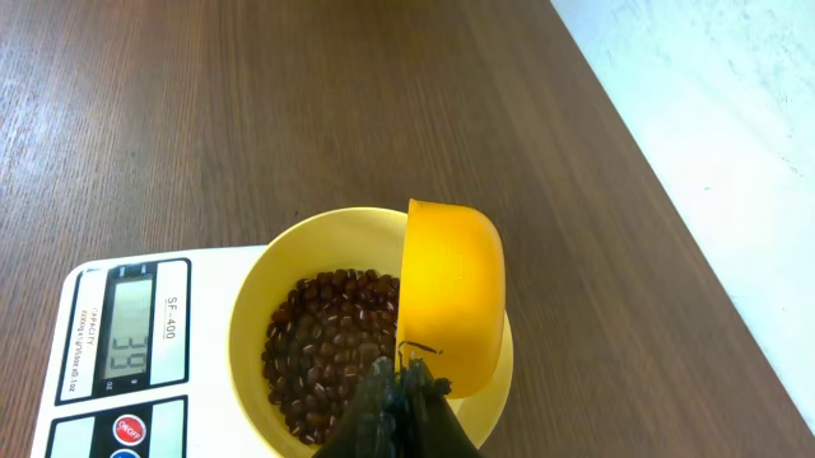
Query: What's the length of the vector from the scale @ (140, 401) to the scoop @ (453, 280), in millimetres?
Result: 166 millimetres.
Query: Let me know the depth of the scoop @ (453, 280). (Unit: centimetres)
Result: 12.6 centimetres.
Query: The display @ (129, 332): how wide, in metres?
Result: 0.019 metres.
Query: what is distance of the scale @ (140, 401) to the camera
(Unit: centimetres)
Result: 19.1 centimetres.
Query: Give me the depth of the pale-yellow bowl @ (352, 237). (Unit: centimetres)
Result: 21.1 centimetres.
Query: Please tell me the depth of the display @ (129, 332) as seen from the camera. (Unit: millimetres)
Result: 206 millimetres.
